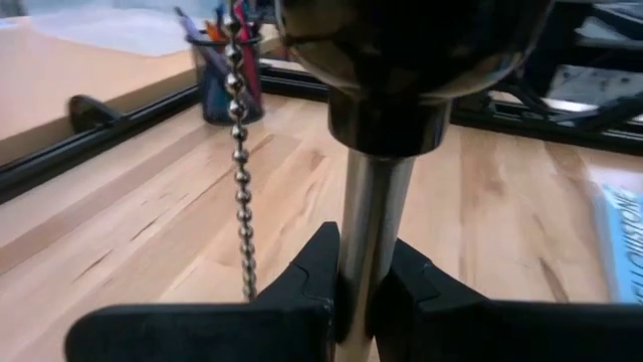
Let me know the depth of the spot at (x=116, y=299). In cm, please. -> approx. 20.3 centimetres
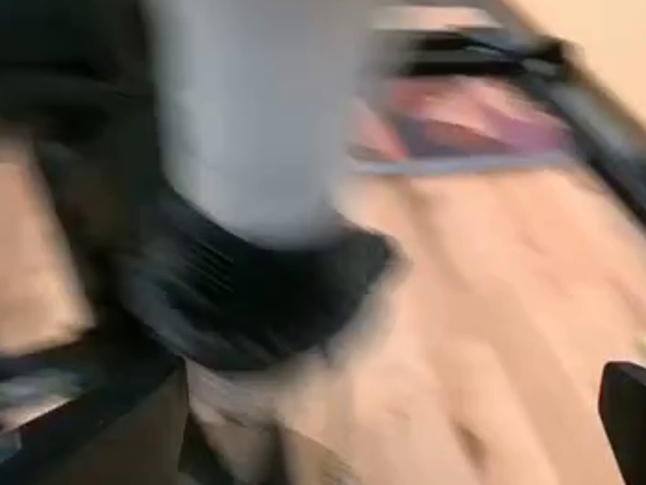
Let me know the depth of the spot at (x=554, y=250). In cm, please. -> approx. 44.9 centimetres
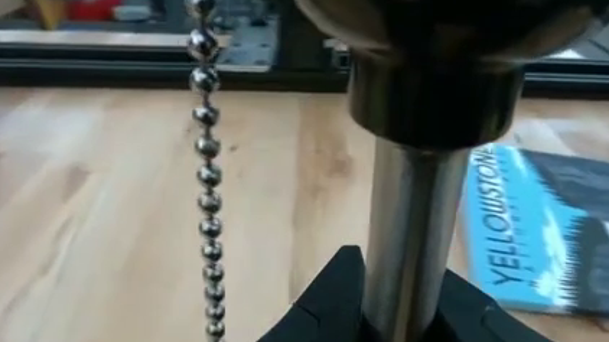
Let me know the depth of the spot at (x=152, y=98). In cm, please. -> approx. 43.2 centimetres
